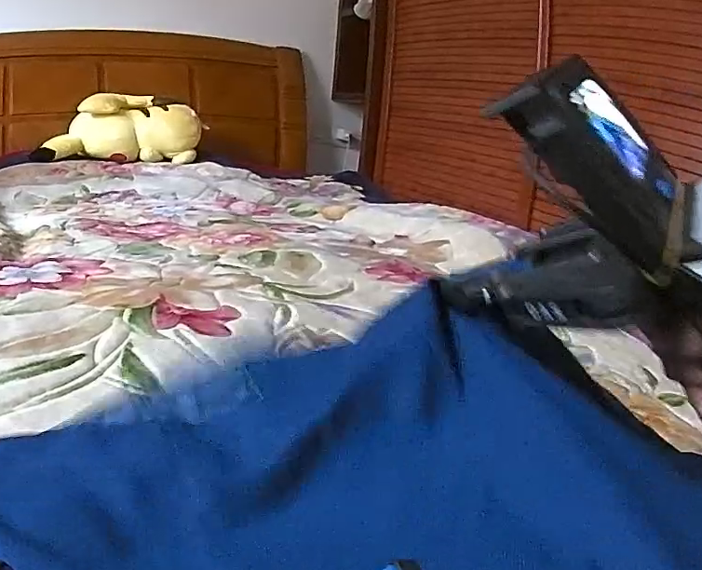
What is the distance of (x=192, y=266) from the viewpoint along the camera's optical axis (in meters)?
0.737

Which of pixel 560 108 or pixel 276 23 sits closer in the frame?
pixel 560 108

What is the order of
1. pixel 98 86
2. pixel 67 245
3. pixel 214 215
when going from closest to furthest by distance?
pixel 67 245, pixel 214 215, pixel 98 86

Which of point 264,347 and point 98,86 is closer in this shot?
point 264,347

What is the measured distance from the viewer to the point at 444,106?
158.1 cm

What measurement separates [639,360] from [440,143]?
3.431ft

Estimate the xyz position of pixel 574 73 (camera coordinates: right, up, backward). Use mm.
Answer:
(103, 97, -230)

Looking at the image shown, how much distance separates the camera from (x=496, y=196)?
1.413 m

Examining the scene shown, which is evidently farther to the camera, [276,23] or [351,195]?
[276,23]

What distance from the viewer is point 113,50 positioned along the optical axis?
1.690 metres

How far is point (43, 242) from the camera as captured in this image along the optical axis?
77.0 centimetres

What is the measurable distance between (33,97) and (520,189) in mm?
1434

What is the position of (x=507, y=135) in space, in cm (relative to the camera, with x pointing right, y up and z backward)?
(40.2, 38.1, -137.0)

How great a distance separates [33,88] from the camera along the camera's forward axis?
156.2 centimetres

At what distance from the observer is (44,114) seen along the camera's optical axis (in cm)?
158.3

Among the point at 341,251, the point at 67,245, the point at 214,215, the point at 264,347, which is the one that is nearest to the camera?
the point at 264,347

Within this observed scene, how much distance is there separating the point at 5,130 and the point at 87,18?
496 mm

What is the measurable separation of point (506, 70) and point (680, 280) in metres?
1.319

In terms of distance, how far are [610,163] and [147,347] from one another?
0.392m

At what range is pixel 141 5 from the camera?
5.758ft

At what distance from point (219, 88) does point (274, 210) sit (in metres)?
0.821

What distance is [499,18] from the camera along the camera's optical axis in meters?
1.350

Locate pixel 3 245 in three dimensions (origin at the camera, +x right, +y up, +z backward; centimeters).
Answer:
(-49.0, 7.9, -72.3)
